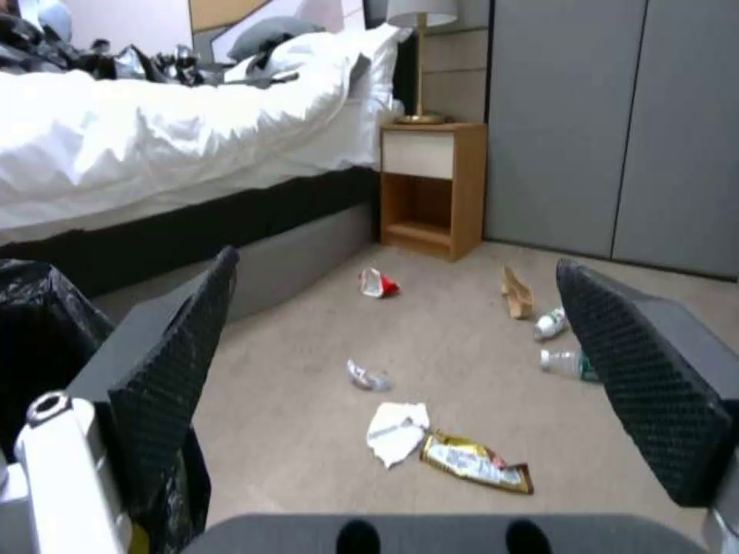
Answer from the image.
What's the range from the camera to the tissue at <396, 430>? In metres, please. 0.748
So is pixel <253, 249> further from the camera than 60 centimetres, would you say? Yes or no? yes
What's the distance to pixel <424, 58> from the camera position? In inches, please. 66.4
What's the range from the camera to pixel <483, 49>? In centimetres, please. 155.5
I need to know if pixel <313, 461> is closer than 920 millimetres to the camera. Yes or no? yes
